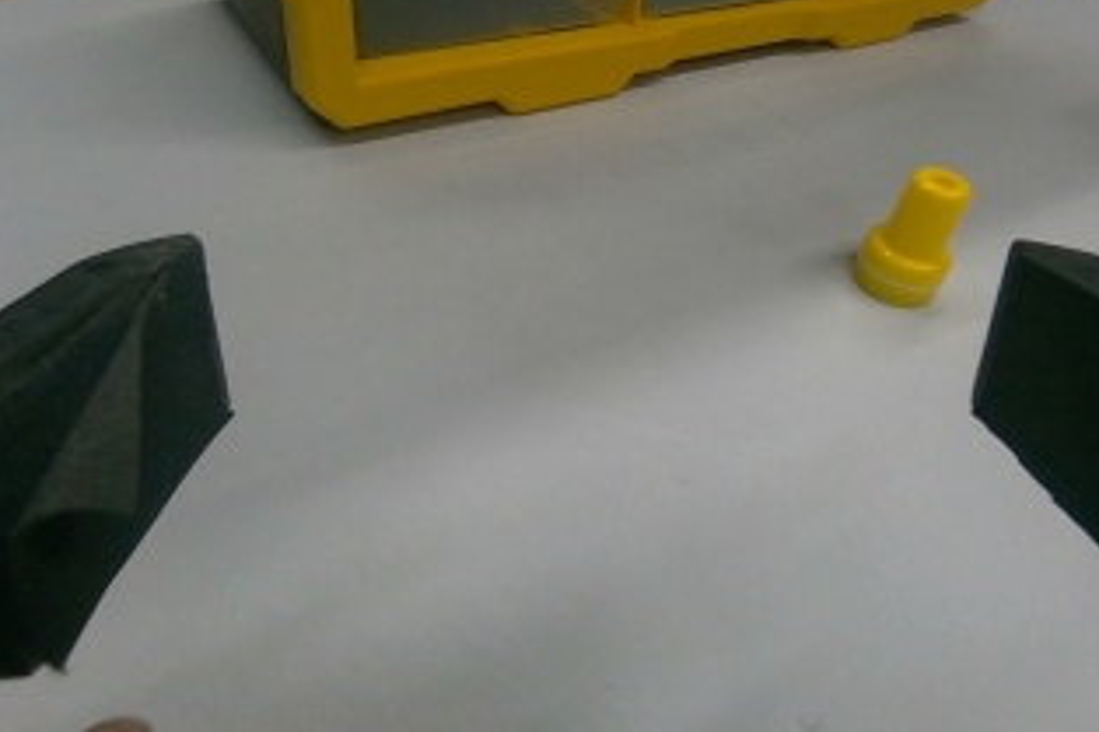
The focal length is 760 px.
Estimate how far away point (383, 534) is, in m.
0.16
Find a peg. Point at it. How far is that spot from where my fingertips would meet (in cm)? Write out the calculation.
Where the fingertips would meet: at (597, 279), depth ≈ 10.8 cm
Peg: at (915, 239), depth ≈ 22.5 cm
Forward = object depth - fingertip depth = 22.5 - 10.8 = 11.7 cm
Right of the fingertips ≈ 9.9 cm
Down from the fingertips ≈ -1.7 cm
Distance = sqrt(forward^2 + right^2 + down^2) = sqrt(11.7^2 + 9.9^2 + (-1.7)^2) = 15.4 cm
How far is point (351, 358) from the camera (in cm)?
19.2
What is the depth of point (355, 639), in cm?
14.0
